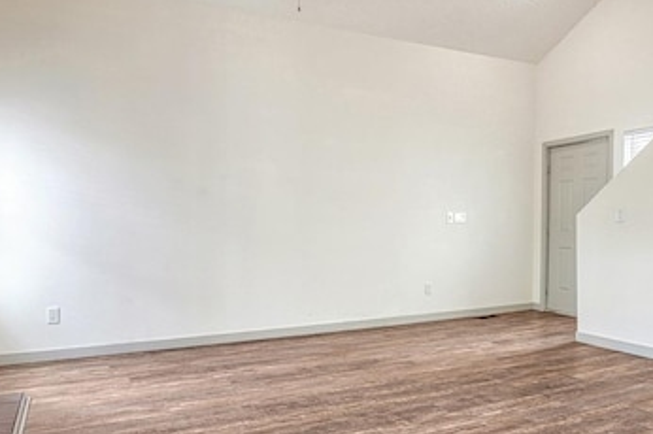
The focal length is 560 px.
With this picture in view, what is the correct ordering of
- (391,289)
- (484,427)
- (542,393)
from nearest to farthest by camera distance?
1. (484,427)
2. (542,393)
3. (391,289)

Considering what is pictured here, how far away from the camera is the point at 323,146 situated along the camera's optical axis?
18.2 ft

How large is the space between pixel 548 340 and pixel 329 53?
3488 mm

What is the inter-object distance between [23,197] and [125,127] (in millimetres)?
925

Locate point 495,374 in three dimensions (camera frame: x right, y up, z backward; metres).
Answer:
(1.24, -1.15, -3.95)

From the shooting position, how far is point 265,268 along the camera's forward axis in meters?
5.34

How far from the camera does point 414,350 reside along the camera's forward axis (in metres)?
4.78

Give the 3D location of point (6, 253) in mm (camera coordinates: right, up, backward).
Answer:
(-2416, -282, -4617)

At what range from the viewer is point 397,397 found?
11.6ft

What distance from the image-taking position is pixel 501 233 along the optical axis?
6454mm

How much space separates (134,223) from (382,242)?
237 centimetres

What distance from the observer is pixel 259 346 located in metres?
5.08

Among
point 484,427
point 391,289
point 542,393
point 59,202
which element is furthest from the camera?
point 391,289

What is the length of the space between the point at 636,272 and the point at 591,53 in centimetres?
271

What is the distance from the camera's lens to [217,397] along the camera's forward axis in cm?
366

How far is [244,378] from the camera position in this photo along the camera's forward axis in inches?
161

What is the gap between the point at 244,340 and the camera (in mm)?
5256

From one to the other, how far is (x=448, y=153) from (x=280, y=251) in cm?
222

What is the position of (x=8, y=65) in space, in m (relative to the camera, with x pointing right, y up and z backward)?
(-2.40, 1.17, -4.60)

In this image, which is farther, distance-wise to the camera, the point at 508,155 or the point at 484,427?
the point at 508,155

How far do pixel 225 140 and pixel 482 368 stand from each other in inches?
117

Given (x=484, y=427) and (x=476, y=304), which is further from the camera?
(x=476, y=304)

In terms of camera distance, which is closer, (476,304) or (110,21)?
(110,21)
